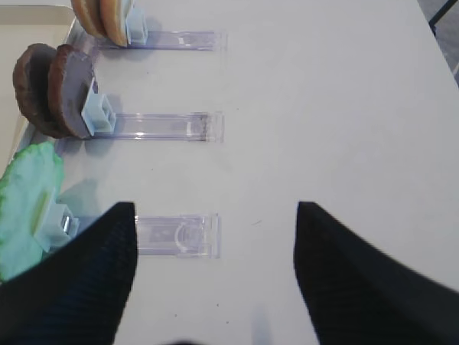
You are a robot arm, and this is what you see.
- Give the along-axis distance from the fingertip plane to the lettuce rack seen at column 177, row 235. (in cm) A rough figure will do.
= 18
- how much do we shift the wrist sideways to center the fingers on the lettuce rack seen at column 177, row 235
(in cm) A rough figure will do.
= 3 to the left
